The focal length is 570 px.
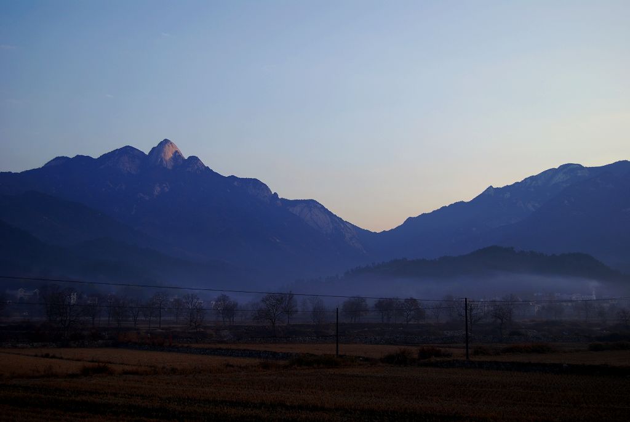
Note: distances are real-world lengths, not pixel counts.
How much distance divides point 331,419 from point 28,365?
3626cm

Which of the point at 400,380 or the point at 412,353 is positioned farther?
the point at 412,353

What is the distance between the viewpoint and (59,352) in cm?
6812

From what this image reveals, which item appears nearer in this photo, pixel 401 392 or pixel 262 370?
pixel 401 392

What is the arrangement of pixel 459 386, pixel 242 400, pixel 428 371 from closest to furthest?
pixel 242 400 → pixel 459 386 → pixel 428 371

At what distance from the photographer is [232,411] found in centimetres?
2491

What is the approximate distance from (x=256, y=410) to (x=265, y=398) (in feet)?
13.2

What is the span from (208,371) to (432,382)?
18.2 meters

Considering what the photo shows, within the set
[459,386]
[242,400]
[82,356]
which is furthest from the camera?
[82,356]

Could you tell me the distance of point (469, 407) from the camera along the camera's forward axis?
90.0 feet

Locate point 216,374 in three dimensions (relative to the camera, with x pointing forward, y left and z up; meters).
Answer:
(44.28, 7.61, -12.57)

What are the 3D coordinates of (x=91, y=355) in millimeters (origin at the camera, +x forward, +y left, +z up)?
(64125, 24892, -16137)

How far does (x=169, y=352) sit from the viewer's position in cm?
7269

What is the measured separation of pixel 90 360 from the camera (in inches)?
2219

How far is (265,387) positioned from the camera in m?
35.5

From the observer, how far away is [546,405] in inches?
1117

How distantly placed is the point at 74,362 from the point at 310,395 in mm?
32624

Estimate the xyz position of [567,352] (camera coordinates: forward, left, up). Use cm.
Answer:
(6594, -2899, -1624)

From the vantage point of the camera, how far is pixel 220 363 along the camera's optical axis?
56.2 meters

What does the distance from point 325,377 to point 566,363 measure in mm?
22788

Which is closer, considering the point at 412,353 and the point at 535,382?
the point at 535,382

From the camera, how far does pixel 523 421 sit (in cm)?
2331

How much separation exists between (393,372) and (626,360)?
22078 mm
